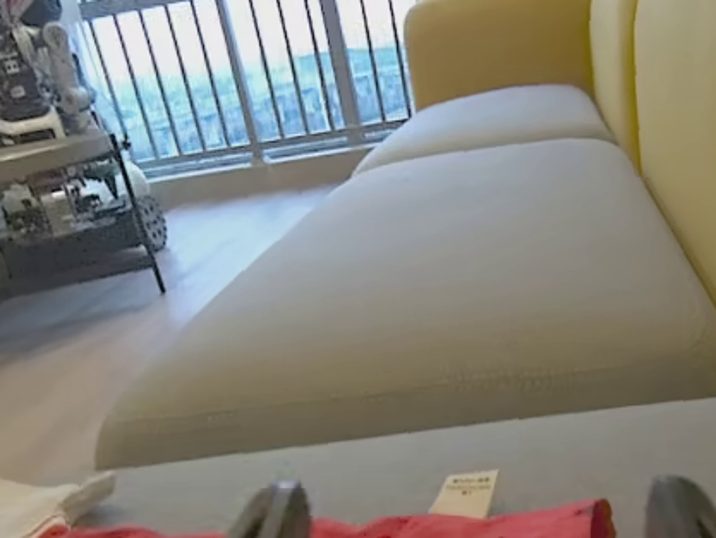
Report the depth value at the spot at column 473, row 246. Give it in metres. Answer: Its depth is about 0.97 meters.
How far away from the viewer does the spot at column 291, row 105 sit? Give it in metres. Answer: That's 4.03 meters.
Estimate how far from the lens the spot at column 521, row 404 is. Give it in metres. Answer: Looks like 0.67 meters.
For the spot at column 66, row 43 and the spot at column 582, row 146, whose distance to the camera is larger? Answer: My answer is the spot at column 66, row 43.
Give me the difference in range between the spot at column 533, row 126 and the spot at column 603, row 318, the first being farther. Give it in metres. Answer: Roughly 1.09 meters.
Distance, the spot at column 521, row 404 to the spot at column 473, row 246? Give it in metres. Answer: I get 0.33 meters.
